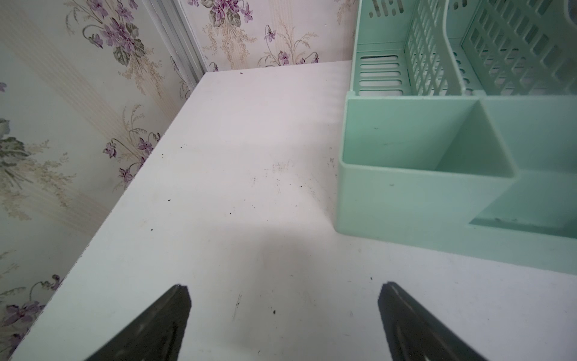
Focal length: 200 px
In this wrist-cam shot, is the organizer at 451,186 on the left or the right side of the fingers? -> To reach the organizer at 451,186, the hand has to go right.
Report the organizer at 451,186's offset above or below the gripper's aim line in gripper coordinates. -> The TCP, moving up or down in gripper coordinates to center on the organizer at 451,186, needs to go 3.6 cm up.
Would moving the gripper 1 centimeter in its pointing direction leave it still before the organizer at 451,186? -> Yes.
